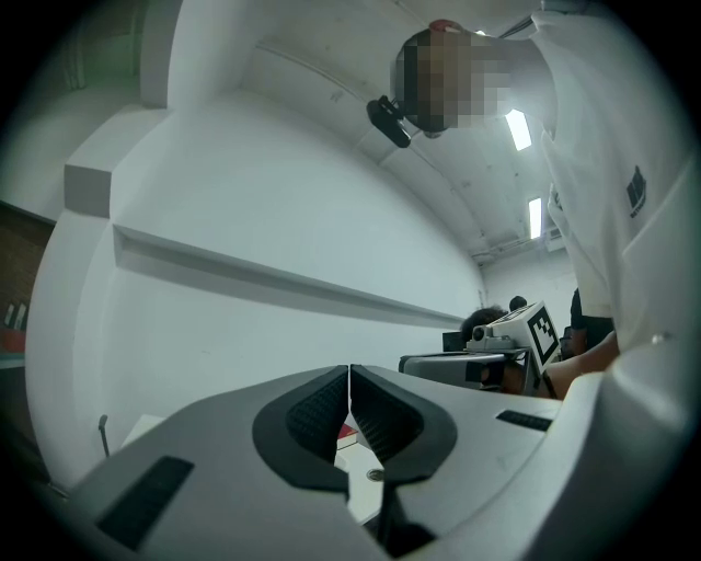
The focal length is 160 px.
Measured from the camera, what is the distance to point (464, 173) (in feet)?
6.251

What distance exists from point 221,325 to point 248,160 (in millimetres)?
990

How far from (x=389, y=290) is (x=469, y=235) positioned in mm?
2948

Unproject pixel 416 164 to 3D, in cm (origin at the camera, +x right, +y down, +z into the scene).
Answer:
(87.5, -151.1, 185.6)

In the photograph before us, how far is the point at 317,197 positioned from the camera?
3.502ft

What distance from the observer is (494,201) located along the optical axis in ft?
7.169

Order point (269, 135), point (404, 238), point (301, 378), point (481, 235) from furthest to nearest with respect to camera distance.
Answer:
point (481, 235) → point (404, 238) → point (269, 135) → point (301, 378)

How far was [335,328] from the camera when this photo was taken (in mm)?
1048

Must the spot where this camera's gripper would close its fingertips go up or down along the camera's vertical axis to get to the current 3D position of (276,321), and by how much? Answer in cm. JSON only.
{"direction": "down", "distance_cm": 18.2}

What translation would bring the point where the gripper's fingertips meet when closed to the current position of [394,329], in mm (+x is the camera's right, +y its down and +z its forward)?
(375, 387, 1268)

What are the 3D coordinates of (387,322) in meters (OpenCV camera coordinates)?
(0.306, 0.370, 1.344)

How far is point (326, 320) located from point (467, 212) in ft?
9.879

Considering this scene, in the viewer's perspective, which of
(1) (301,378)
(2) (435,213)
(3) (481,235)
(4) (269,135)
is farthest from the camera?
(3) (481,235)

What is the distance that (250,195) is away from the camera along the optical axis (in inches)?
30.68

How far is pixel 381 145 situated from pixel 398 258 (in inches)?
56.80

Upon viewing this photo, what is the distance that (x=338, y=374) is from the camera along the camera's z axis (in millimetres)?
93

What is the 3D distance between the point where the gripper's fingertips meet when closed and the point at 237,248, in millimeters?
807

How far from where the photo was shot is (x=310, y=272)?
0.878m

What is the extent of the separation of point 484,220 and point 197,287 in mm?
4056

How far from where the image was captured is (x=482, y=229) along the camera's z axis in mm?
2799

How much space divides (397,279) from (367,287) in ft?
1.186

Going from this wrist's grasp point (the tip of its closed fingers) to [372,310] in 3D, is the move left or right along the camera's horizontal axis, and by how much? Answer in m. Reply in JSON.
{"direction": "right", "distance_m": 0.168}

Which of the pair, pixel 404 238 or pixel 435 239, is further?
pixel 435 239

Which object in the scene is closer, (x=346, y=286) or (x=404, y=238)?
(x=346, y=286)

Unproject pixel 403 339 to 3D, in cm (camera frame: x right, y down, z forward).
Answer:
(47.9, 54.9, 141.2)

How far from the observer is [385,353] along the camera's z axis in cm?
123.1

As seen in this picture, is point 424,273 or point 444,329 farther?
point 444,329
